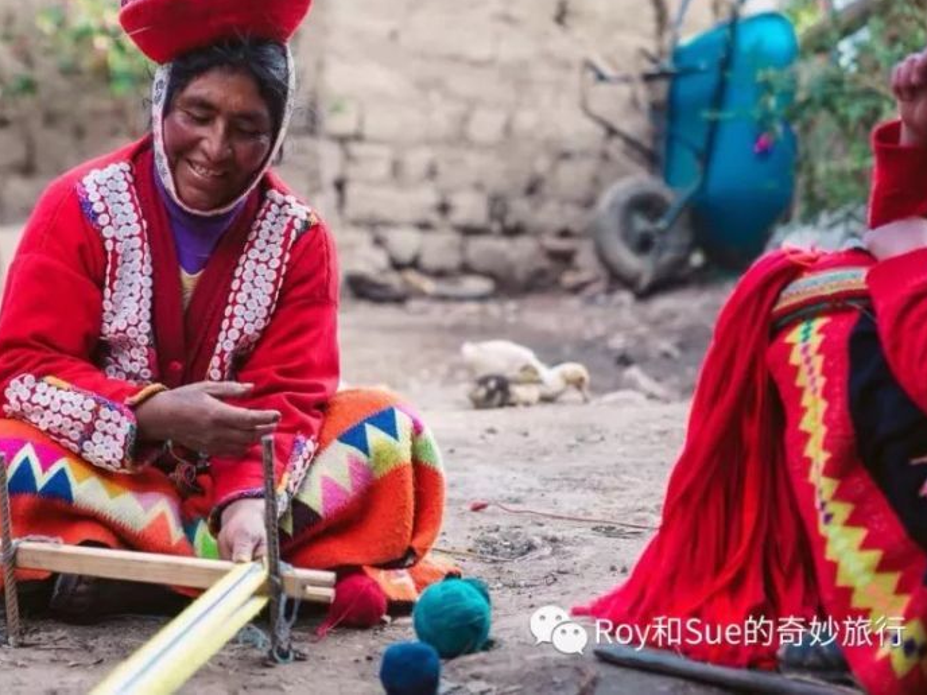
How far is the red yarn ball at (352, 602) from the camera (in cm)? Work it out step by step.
Opposite edges: (318, 633), (380, 585)
Physical size: about 13.4 cm
Size in the image = sqrt((380 - 318)^2 + (633 - 585)^2) = 78 px
Focal length: about 1580 px
Depth = focal length * physical size / size in the image = 1580 * 13.4 / 78 = 271.4 cm
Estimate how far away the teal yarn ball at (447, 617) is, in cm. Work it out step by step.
Opposite edges: (453, 576), (452, 658)
Physical size: about 12.7 cm
Size in the image = sqrt((453 - 452)^2 + (658 - 576)^2) = 82 px
Depth = focal length * physical size / size in the image = 1580 * 12.7 / 82 = 244.7 cm
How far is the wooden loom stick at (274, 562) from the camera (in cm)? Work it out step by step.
Opposite edges: (271, 436), (280, 662)
Physical size: about 33.9 cm
Size in the image = sqrt((280 - 271)^2 + (662 - 436)^2) = 226 px
Depth = focal length * physical size / size in the image = 1580 * 33.9 / 226 = 237.0 cm
